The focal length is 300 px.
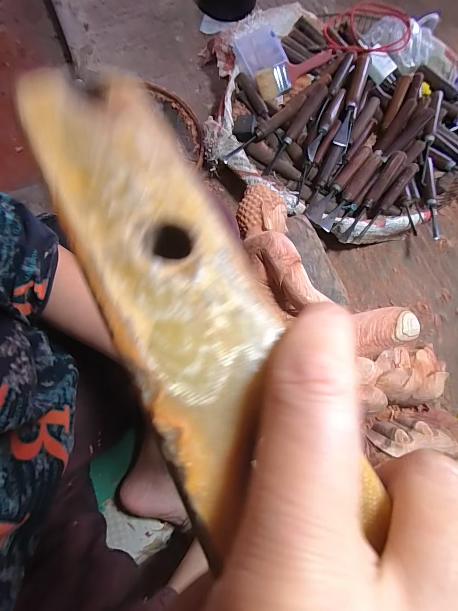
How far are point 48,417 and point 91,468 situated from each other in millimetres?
201

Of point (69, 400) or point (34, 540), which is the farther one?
point (69, 400)

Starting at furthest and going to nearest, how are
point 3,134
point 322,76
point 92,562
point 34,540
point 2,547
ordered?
point 3,134 → point 322,76 → point 92,562 → point 34,540 → point 2,547

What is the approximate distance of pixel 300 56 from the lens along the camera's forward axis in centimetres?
59.5

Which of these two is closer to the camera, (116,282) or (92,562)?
(116,282)

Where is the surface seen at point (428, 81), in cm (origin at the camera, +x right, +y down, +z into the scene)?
(39.7, -44.6, 59.5)

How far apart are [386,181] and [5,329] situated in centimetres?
56.4

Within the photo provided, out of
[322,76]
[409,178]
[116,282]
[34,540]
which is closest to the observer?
[116,282]

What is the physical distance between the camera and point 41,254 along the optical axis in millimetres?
295

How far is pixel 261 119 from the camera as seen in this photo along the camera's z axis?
55.5 cm

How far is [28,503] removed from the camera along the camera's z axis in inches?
8.78

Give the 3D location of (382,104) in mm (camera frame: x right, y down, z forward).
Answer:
(294, -386, 572)

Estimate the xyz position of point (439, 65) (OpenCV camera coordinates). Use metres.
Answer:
(0.433, -0.492, 0.613)

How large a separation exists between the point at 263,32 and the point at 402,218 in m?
0.448

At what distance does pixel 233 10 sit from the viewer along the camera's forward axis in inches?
26.68

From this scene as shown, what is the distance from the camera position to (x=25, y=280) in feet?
0.906

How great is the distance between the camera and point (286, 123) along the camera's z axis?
1.775 feet

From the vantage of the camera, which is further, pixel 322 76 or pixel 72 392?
pixel 322 76

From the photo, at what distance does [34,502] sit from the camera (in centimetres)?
22.8

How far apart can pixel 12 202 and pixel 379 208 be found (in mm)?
511

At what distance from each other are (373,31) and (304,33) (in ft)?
0.517

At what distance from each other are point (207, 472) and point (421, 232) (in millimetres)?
662

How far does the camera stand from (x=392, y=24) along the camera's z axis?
0.612 metres
